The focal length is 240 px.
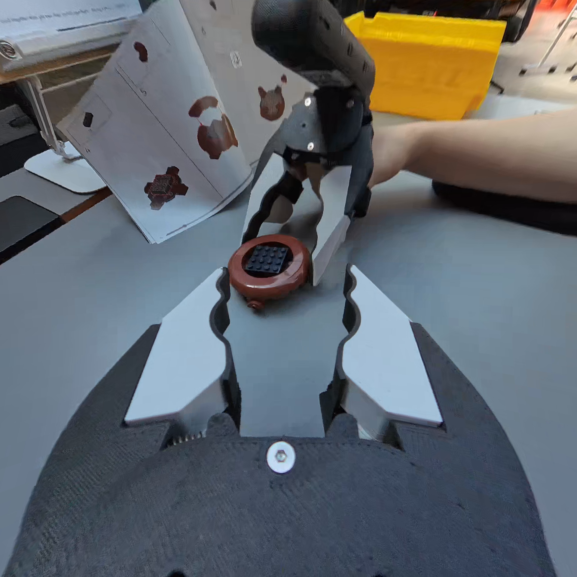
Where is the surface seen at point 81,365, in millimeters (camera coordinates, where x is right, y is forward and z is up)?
(-165, 193, -62)

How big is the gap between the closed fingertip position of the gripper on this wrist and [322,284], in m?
0.089

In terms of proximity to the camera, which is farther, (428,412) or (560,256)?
(560,256)

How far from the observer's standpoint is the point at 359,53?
6.85 inches

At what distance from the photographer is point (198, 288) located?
4.36 inches

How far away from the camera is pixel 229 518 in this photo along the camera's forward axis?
0.139 ft

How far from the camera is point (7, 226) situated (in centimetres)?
28.9

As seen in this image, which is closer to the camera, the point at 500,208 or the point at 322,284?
the point at 322,284

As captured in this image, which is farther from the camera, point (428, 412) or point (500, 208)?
point (500, 208)

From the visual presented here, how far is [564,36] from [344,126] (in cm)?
618.0

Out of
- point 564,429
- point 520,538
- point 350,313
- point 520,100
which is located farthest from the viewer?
point 520,100

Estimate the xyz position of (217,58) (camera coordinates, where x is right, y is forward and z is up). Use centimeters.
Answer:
(-8.3, 28.3, 26.8)

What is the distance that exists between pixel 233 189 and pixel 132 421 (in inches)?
11.15

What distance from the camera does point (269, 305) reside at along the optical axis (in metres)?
0.223

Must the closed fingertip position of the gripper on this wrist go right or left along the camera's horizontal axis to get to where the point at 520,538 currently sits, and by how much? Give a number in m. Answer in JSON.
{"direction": "right", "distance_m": 0.042}

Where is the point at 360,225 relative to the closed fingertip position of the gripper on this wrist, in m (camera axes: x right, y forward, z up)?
(0.085, 0.131, 0.060)

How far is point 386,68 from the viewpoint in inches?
16.52

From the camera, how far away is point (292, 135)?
0.217 m

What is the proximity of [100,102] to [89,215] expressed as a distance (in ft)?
0.409

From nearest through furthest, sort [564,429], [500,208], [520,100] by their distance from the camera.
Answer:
[564,429] < [500,208] < [520,100]

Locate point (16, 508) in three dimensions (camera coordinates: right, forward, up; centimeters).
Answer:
(-16.4, 14.5, -13.2)

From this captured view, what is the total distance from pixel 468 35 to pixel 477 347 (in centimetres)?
63.8

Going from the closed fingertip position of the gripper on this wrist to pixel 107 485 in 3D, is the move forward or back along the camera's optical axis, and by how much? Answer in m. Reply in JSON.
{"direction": "back", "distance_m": 0.103}

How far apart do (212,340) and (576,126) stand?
37.5 centimetres

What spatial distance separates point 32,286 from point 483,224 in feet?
1.600

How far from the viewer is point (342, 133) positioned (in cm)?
19.5

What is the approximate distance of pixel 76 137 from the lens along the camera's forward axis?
27.4 centimetres
